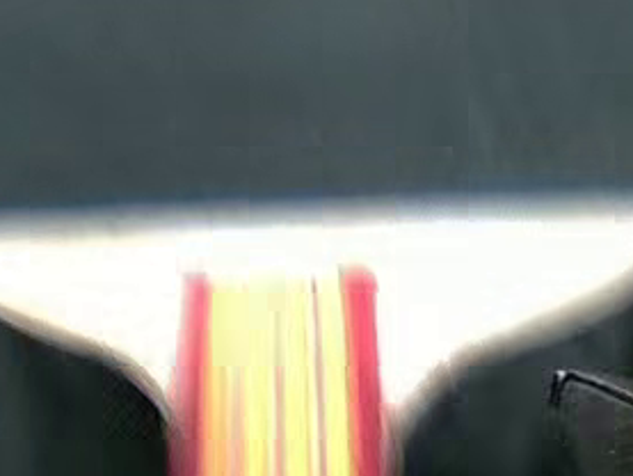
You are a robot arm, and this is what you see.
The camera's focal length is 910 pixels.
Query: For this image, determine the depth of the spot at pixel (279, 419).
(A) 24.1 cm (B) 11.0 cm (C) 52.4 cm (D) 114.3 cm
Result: (B)
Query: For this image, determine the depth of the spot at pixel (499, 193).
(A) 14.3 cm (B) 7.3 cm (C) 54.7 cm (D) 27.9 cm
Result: (A)
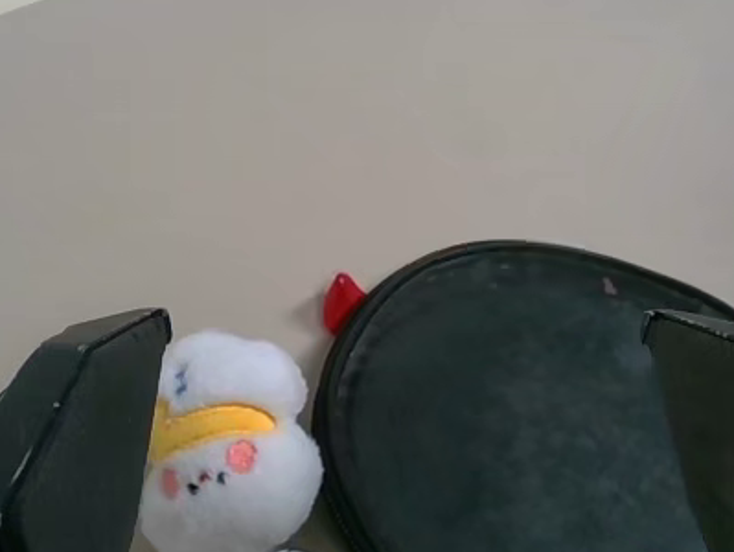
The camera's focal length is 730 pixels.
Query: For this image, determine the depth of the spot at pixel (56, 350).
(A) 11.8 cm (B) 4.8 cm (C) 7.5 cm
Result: (C)
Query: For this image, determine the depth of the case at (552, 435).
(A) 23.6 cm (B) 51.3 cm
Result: (A)
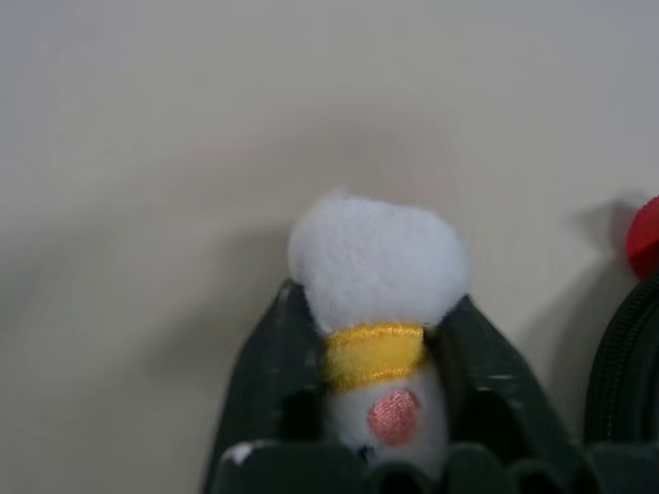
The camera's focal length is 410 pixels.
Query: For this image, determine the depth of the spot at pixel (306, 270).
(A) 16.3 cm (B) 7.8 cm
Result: (B)
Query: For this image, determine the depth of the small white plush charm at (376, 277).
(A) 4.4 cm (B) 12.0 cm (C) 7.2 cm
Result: (C)
